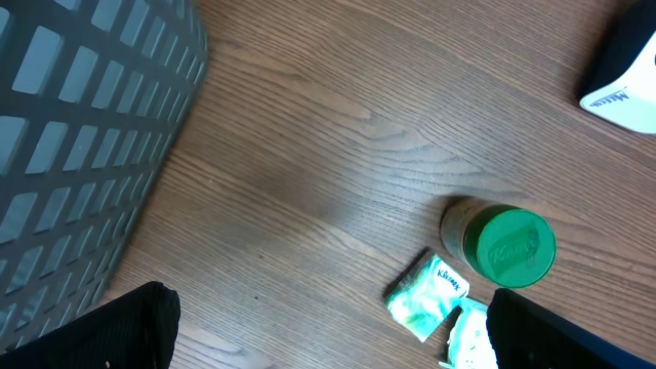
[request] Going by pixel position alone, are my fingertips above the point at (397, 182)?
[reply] no
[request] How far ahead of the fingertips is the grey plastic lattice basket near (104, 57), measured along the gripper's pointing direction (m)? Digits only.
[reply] 0.10
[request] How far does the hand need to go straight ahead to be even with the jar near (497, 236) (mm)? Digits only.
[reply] 148
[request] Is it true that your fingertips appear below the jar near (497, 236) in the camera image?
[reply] yes
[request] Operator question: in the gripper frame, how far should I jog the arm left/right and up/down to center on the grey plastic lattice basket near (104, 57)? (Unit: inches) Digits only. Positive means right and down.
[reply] [-4, -2]
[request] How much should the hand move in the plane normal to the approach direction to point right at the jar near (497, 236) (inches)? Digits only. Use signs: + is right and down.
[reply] [5, 3]
